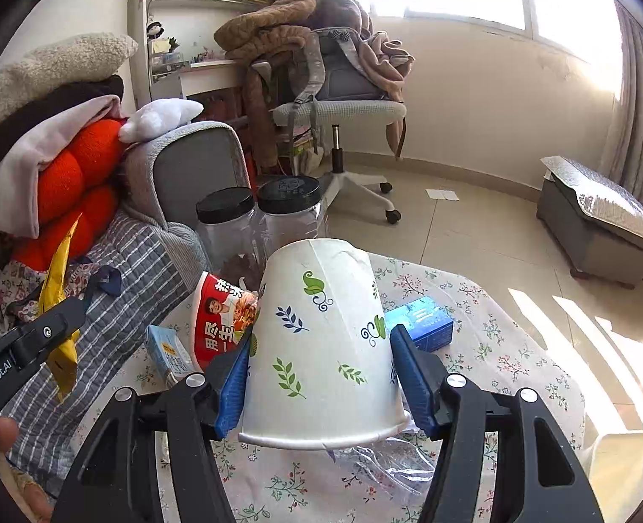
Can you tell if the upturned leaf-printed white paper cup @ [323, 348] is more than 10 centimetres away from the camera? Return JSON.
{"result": false}
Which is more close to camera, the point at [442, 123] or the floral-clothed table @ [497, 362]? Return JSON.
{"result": "floral-clothed table @ [497, 362]"}
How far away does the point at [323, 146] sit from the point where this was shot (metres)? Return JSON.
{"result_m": 1.604}
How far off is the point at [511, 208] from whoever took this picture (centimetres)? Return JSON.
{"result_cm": 112.1}
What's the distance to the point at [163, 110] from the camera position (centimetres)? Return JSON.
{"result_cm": 33.8}
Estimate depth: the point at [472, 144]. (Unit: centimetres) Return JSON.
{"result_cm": 126.8}
